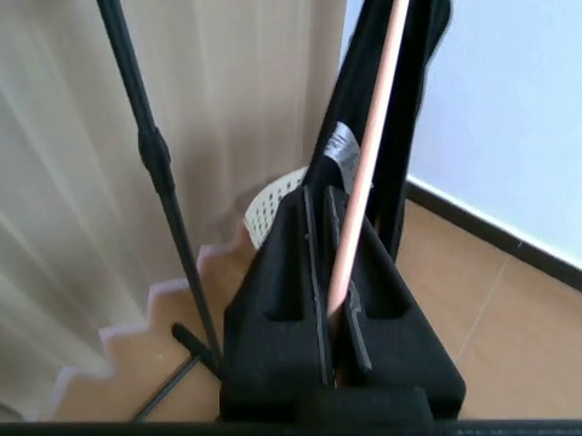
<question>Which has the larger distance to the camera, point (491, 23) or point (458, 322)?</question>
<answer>point (458, 322)</answer>
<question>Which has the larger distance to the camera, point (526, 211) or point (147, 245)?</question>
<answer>point (526, 211)</answer>
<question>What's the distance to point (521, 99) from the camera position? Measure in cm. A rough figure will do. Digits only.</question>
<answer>109</answer>
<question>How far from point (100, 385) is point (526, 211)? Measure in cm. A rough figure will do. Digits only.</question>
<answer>142</answer>
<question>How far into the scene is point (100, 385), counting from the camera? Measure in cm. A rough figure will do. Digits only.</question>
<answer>109</answer>
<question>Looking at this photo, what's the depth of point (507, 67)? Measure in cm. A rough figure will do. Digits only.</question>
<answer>106</answer>
